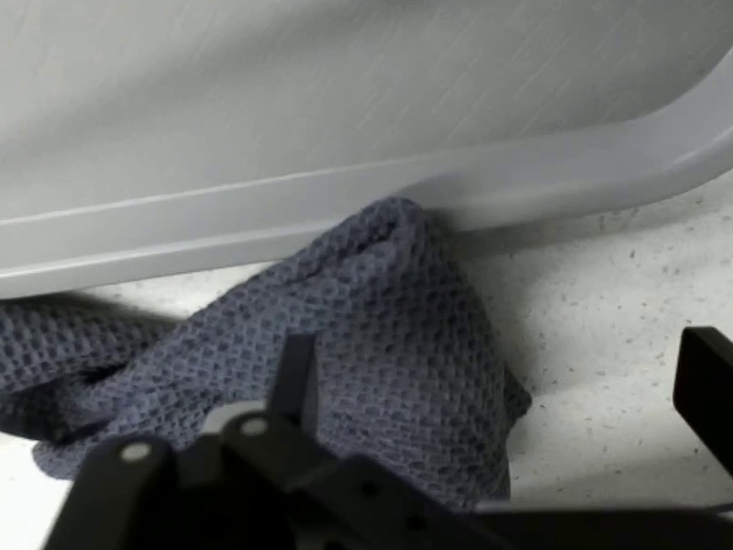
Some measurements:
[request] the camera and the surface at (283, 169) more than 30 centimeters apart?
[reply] No.
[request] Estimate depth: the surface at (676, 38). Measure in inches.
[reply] 7.2 inches.
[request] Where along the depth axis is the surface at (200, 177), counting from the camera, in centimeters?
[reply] 21.0 centimeters.
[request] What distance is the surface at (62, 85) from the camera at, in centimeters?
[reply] 19.2 centimeters.
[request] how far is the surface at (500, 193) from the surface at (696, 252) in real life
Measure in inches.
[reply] 3.3 inches.
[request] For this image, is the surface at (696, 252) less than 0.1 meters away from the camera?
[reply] No.
